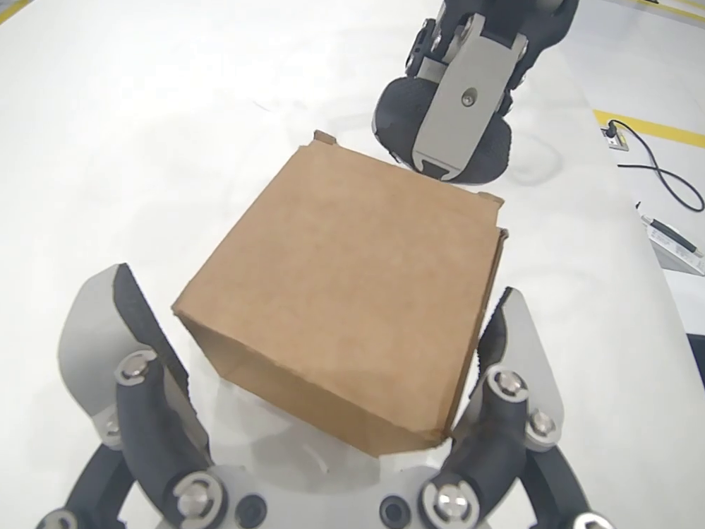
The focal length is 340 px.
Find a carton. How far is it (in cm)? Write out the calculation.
Position in the image: (349, 278)
Edges: (217, 246), (475, 341)
Apparent span = sqrt((475 - 217)^2 + (341 - 246)^2) = 275 px
True span ≈ 8.3 cm
Depth = focal length * true span / apparent span = 340 * 8.3 / 275 = 10.3 cm
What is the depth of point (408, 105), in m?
0.14
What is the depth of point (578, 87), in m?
0.34
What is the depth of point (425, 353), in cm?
9.3
